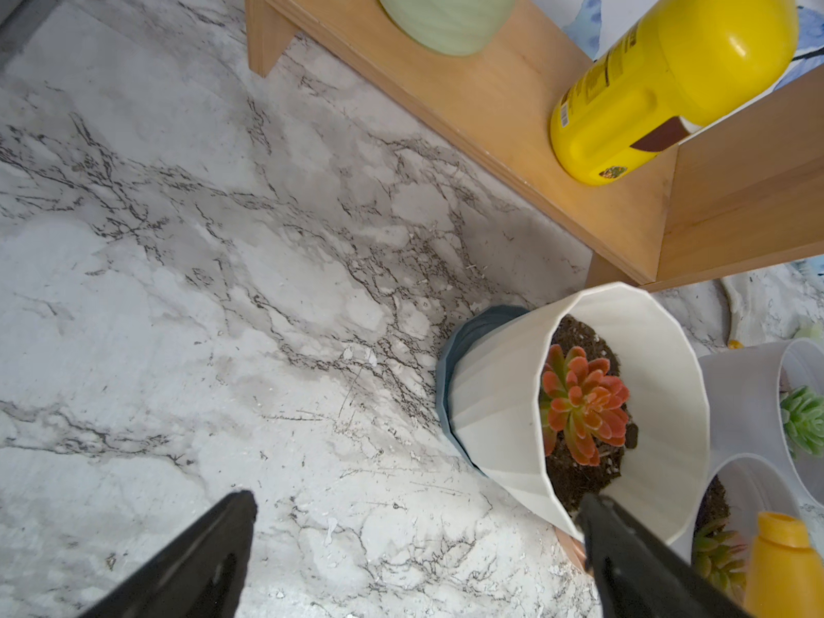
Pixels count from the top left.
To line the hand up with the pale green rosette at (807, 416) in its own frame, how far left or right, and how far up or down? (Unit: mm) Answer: 329 mm to the right / 114 mm down.
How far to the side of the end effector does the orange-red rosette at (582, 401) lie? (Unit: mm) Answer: 96 mm to the right.
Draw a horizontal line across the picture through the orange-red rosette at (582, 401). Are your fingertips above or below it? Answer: Below.
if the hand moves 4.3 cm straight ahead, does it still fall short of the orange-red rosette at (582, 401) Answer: Yep.
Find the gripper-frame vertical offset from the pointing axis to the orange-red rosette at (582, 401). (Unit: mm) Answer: 44 mm down.
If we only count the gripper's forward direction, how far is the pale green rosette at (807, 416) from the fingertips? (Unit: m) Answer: 0.161 m.
